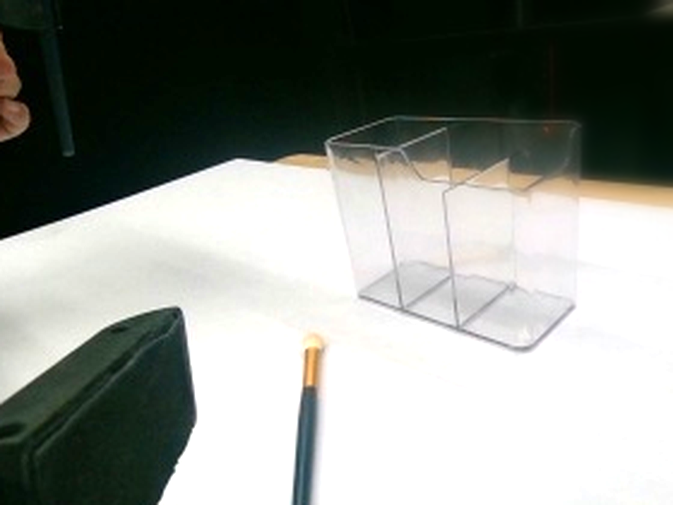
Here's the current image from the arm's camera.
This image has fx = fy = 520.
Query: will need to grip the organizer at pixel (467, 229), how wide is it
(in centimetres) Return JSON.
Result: {"estimate_cm": 13.3}
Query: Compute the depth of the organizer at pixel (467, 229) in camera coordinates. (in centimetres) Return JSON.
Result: {"estimate_cm": 25.1}
